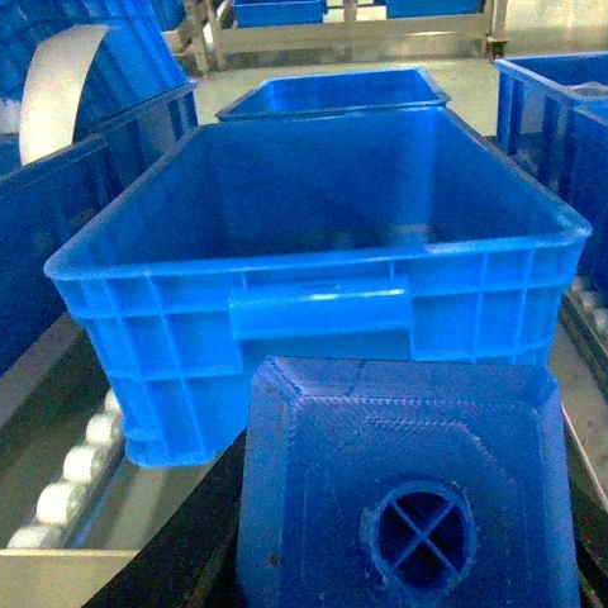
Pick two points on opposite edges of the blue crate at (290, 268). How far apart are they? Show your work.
Actual size ~ 30.9 cm
Edge pixels: (86, 328), (548, 193)
Size in the image = sqrt((548 - 86)**2 + (328 - 193)**2) = 481 px
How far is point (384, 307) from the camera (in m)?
0.282
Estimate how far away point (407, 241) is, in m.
0.675
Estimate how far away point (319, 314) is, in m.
0.283
